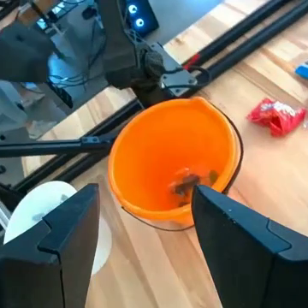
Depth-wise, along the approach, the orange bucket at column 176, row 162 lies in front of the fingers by 316 millimetres.
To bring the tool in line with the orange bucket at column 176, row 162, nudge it right.
